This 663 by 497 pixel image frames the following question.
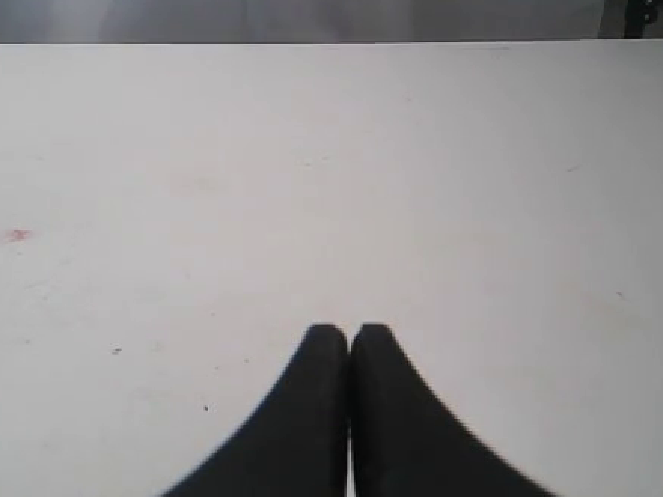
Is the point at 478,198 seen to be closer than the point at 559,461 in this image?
No

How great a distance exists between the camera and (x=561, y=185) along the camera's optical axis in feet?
1.549

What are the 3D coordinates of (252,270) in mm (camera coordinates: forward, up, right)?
(413, -12, -44)

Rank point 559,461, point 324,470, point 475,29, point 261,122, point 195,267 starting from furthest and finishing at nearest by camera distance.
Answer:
1. point 475,29
2. point 261,122
3. point 195,267
4. point 559,461
5. point 324,470

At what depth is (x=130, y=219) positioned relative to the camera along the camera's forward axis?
0.453 metres

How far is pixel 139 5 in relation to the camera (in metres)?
0.813

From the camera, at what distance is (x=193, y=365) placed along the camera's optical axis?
359 mm

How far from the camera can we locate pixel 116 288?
15.90 inches

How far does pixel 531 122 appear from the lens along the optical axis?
53.7 centimetres

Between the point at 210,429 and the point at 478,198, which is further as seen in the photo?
the point at 478,198

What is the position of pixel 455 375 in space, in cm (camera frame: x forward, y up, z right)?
(35.0, -5.9, 5.8)

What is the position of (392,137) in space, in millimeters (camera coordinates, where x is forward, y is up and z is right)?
(524, 79, 43)

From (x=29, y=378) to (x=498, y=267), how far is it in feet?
0.804

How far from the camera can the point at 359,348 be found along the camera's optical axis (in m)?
0.106

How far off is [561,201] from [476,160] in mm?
66

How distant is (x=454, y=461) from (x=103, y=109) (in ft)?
1.766

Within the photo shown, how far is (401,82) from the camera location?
59.5 centimetres

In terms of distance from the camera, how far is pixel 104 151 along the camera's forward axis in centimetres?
51.7

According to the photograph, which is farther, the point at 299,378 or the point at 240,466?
the point at 299,378

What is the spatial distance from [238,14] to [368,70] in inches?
10.37

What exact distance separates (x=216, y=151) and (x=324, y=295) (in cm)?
17.0

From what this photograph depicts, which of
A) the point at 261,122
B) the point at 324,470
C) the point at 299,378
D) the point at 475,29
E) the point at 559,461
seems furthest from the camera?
the point at 475,29

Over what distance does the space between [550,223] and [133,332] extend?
245mm
